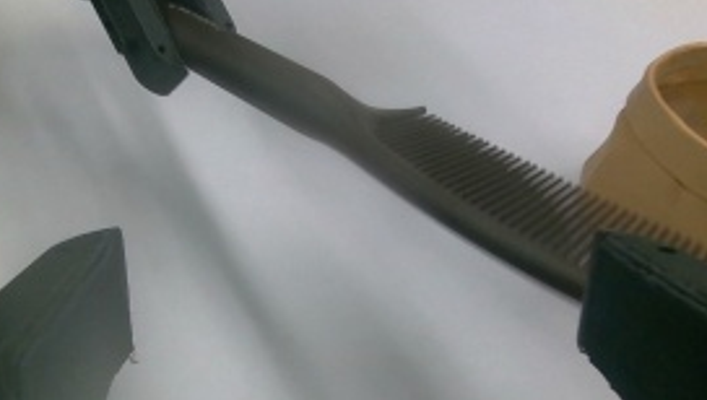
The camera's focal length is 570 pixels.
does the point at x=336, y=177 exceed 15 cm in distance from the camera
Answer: Yes.
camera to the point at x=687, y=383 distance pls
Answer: Looks like 7.7 cm.
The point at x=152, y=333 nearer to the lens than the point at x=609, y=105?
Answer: Yes.
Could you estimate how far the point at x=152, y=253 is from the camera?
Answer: 25.8 cm, roughly.
